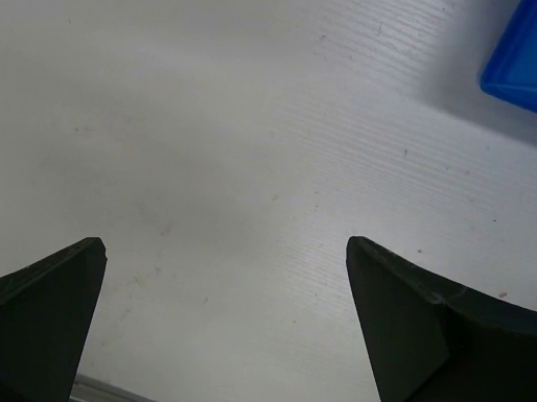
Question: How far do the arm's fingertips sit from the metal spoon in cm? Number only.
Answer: can't see any metal spoon

